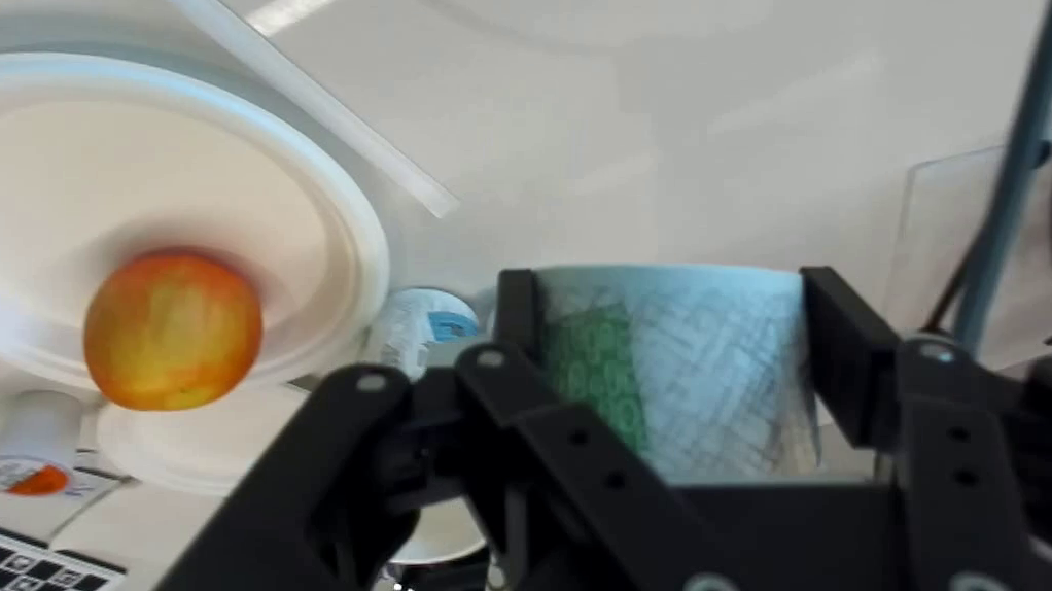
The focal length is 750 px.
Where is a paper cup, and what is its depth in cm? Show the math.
Position in the image: (25, 468)
Edge pixels: (19, 495), (36, 391)
Apparent span = sqrt((36 - 19)^2 + (495 - 391)^2) = 105 px
Actual span: about 5.7 cm
Depth = focal length * actual span / apparent span = 750 * 5.7 / 105 = 40.7 cm
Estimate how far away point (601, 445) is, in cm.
9.4
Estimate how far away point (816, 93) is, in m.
0.345
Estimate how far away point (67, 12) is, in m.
0.280
